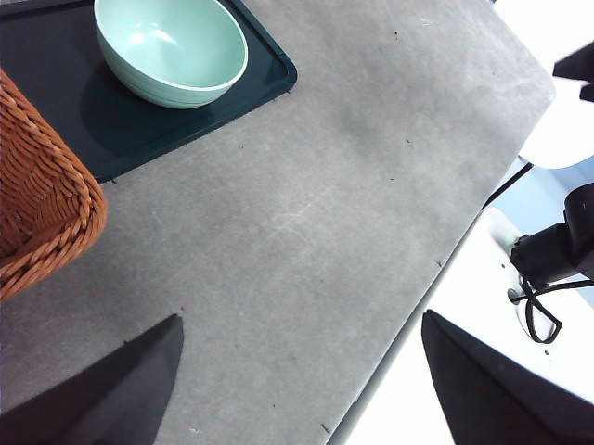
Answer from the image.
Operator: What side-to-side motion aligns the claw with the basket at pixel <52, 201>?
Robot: Left: 0.152 meters
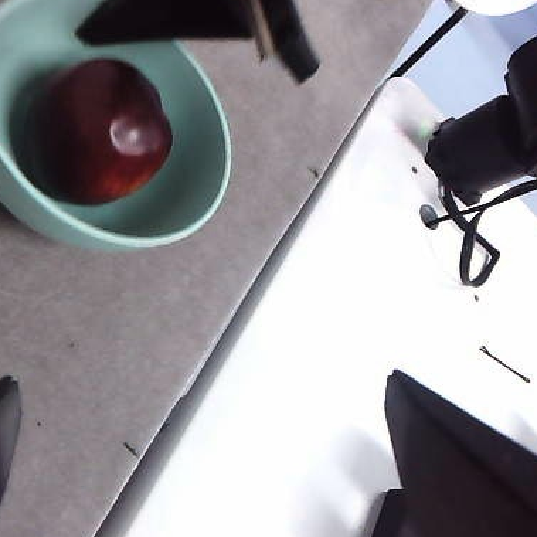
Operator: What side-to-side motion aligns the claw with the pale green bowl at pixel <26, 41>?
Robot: Left: 0.083 meters
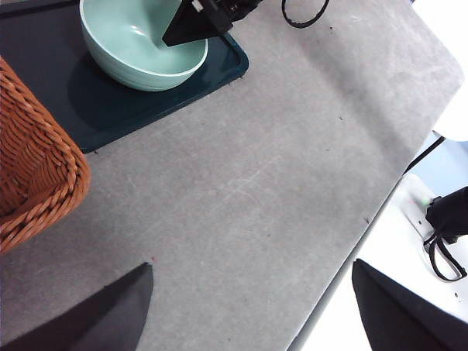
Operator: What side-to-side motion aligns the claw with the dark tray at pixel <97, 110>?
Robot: Left: 0.151 meters
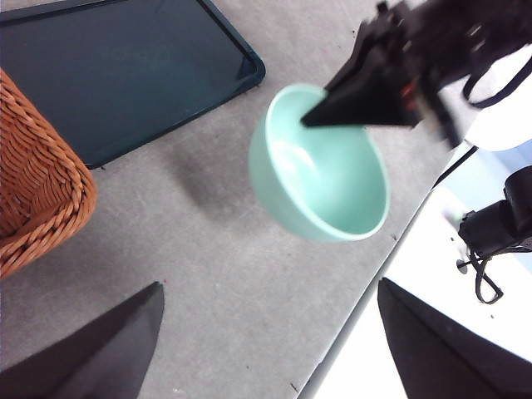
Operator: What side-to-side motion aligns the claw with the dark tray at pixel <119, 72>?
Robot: Left: 0.150 meters
